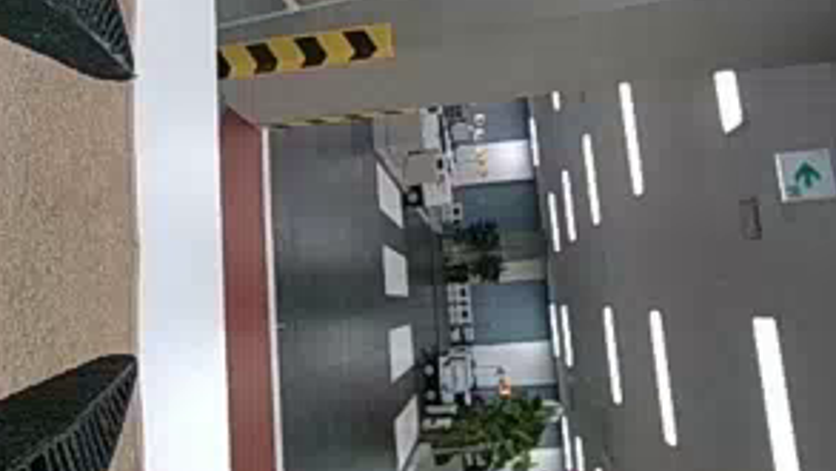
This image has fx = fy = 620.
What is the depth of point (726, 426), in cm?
453.7
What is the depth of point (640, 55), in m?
2.504
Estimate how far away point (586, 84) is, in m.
2.783
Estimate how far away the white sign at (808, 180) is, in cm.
285.2
